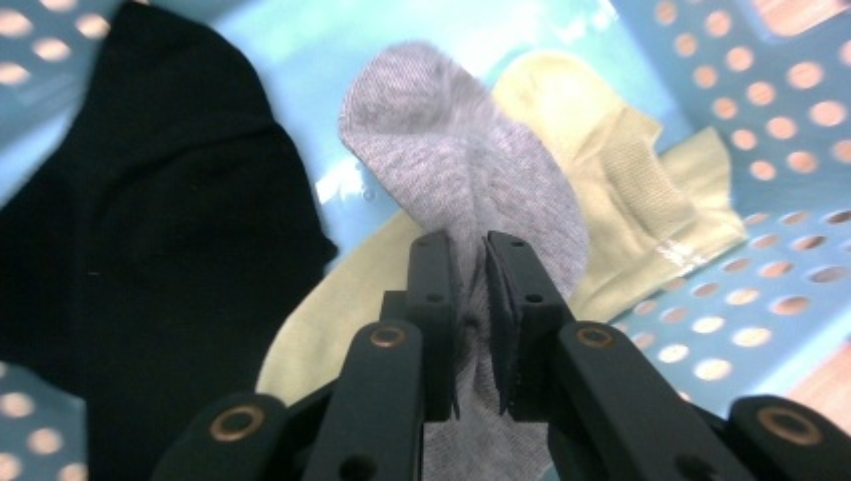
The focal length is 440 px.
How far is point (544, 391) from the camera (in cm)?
8.1
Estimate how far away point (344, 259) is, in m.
0.159
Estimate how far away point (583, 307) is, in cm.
16.9
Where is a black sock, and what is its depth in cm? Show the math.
Position in the image: (151, 241)
Opposite edges: (74, 394), (256, 79)
Size in pixels = √((256 - 74)² + (394 - 79)²) = 364 px
True size ≈ 13.0 cm
Distance from the camera = focal length × true size / size in pixels = 440 × 13.0 / 364 = 15.7 cm
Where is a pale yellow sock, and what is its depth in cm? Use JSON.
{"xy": [643, 189], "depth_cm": 16.3}
